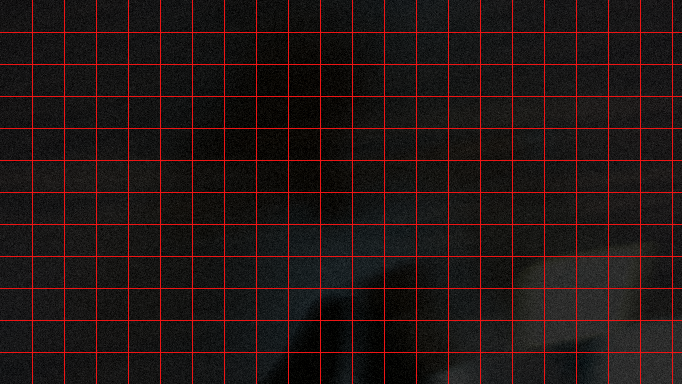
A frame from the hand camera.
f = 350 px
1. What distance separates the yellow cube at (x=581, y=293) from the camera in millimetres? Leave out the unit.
95
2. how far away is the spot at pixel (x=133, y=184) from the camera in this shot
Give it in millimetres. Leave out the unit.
107
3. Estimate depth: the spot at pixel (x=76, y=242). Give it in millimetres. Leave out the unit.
113
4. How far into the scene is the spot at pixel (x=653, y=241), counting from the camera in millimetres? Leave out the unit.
127
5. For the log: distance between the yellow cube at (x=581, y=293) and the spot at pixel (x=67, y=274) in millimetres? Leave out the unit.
162
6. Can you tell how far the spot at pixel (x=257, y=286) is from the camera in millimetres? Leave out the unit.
124
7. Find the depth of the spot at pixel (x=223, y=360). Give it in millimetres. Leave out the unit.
136
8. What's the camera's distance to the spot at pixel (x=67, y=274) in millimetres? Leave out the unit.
117
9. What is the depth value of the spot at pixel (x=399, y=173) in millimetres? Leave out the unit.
111
